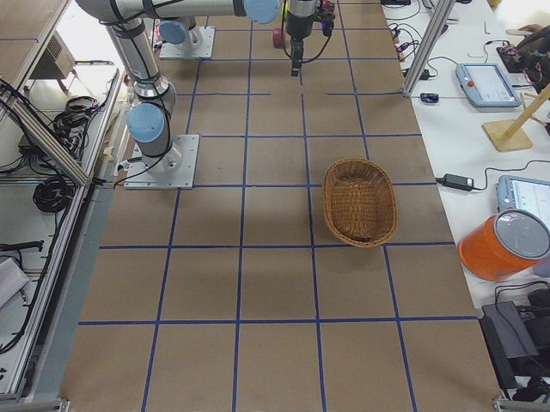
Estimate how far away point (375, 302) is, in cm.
97.3
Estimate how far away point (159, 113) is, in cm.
104.3
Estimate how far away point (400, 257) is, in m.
1.039
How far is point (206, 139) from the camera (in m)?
1.299
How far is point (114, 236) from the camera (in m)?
1.084
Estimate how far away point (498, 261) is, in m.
0.951
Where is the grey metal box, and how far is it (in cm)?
(58, 62), 220.7 cm
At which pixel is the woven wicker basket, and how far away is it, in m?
(359, 194), 1.141 m
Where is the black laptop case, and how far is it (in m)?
(517, 337), 0.901 m
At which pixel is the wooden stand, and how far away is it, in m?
(506, 135), 1.372 m
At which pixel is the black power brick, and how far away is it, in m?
(448, 179), 1.265 m
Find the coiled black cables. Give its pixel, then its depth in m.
(53, 195), 1.990 m
